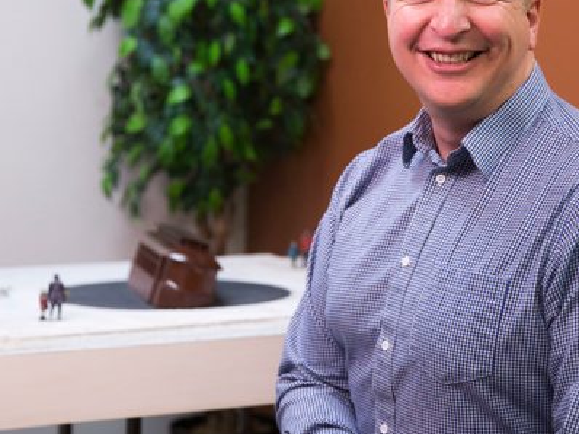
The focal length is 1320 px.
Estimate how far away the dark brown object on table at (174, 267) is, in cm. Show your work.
Endpoints: (131, 267), (219, 267)
Physical span: about 16.2 cm
Span in the image = 219 - 131 = 88 px
Depth = focal length * physical span / span in the image = 1320 * 16.2 / 88 = 243.0 cm
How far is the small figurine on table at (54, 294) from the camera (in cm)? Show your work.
Endpoints: (55, 273), (52, 318)
Physical span: about 7.6 cm
Span in the image = sqrt((55 - 52)^2 + (318 - 273)^2) = 45 px
Depth = focal length * physical span / span in the image = 1320 * 7.6 / 45 = 222.9 cm
